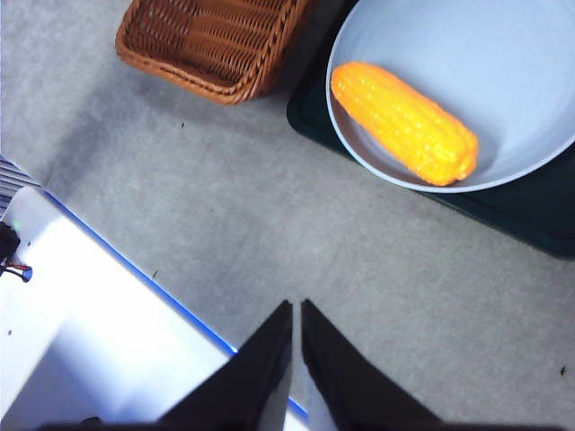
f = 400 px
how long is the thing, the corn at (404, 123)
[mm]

About 134 mm, I think.

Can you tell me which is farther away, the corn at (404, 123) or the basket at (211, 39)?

The basket sits farther back.

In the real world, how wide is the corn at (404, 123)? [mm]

Around 46 mm across.

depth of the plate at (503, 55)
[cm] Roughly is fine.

About 31 cm from the camera.

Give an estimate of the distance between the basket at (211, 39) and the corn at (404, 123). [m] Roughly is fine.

Somewhere around 0.25 m.

